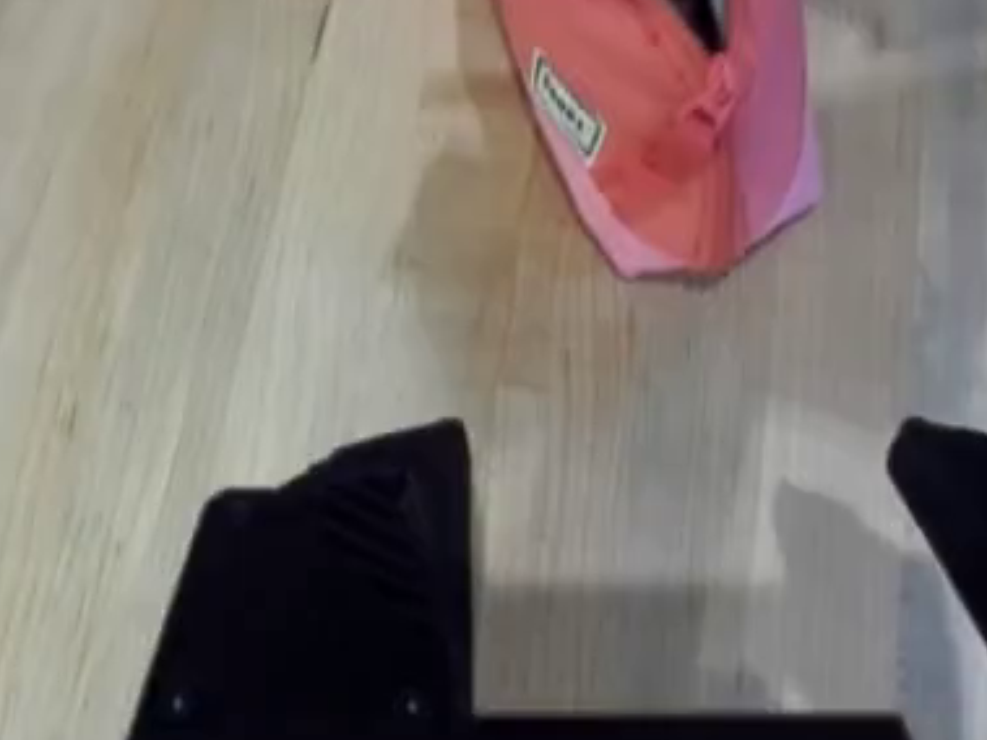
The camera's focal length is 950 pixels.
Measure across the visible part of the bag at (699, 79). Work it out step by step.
Actual size ≈ 9.2 cm
Endpoints: (524, 94), (807, 70)
Apparent size = √((807 - 524)² + (94 - 70)²) = 284 px
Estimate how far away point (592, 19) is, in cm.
28.5
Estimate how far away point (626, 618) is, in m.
0.30
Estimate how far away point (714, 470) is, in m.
0.31
